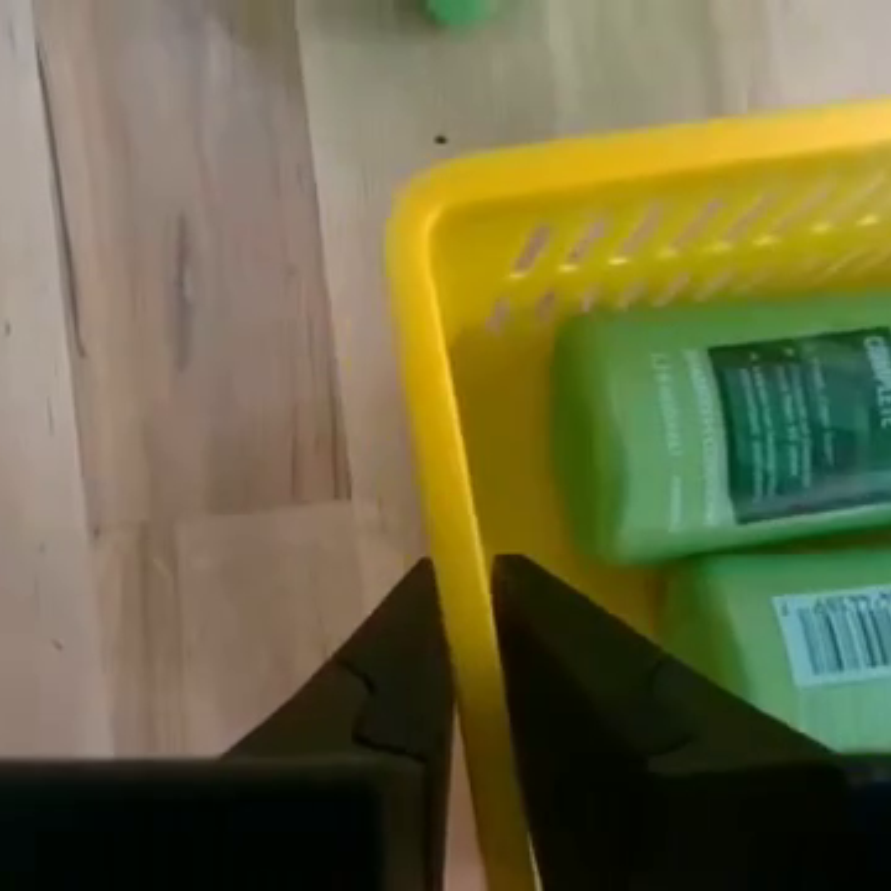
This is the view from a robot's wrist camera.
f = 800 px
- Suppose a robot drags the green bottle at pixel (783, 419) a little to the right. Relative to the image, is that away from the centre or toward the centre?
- Away from the centre.
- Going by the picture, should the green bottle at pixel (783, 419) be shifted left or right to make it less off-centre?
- Left.
